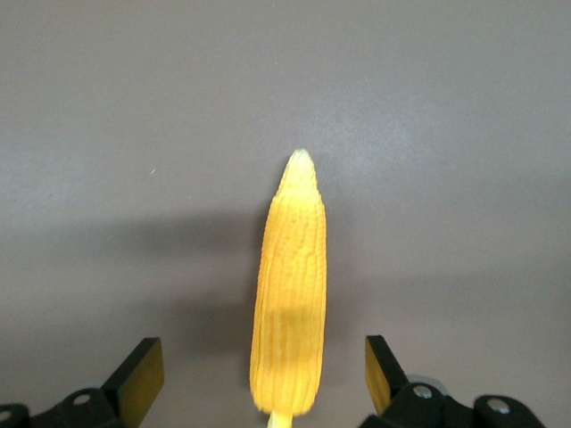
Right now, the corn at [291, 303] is 0.055 m from the gripper tips.
